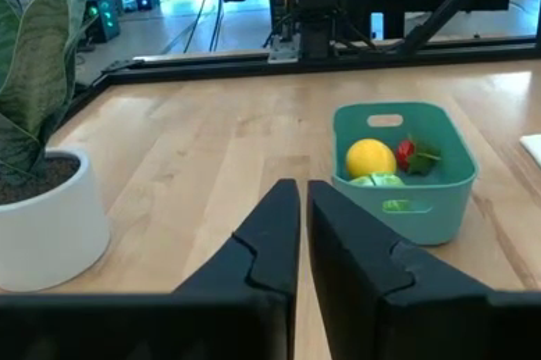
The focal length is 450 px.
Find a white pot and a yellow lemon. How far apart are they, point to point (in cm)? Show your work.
White pot: at (42, 236), depth ≈ 33.0 cm
Yellow lemon: at (369, 154), depth ≈ 39.1 cm
Gap in the image plane ≈ 26.0 cm
Depth gap = 39.1 - 33.0 = 6.1 cm
Total distance = sqrt(gap in the image plane^2 + depth gap^2) = sqrt(26.0^2 + 6.1^2) = 26.7 cm
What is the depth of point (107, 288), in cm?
33.2
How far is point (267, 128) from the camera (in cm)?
56.2
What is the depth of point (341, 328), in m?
0.077
